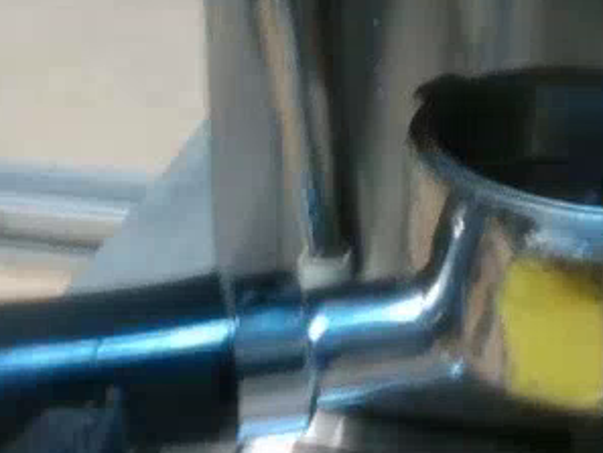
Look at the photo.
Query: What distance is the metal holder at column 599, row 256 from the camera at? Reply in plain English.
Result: The camera sees the metal holder at column 599, row 256 at a depth of 0.200 meters.
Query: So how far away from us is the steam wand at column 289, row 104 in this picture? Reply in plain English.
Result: From the viewpoint of this photo, the steam wand at column 289, row 104 is 0.288 meters away.
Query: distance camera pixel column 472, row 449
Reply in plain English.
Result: The range from the camera to pixel column 472, row 449 is 0.299 meters.
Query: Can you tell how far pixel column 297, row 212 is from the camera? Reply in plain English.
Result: The distance between the lens and pixel column 297, row 212 is 0.308 meters.
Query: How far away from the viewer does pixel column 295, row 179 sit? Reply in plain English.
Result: Pixel column 295, row 179 has a depth from the camera of 0.299 meters.
